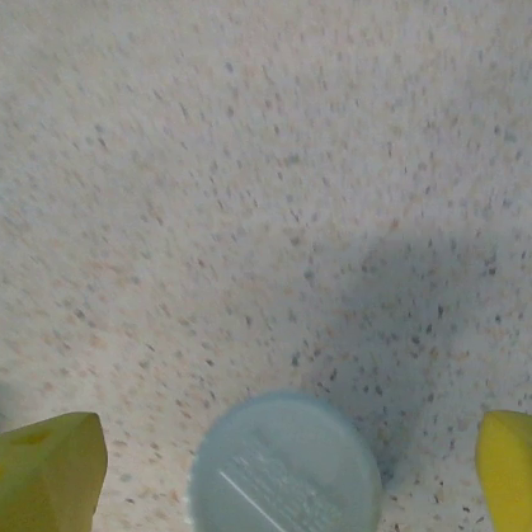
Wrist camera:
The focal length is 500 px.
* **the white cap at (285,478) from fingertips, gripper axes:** 1 mm to the left, 14 mm down, 3 mm forward
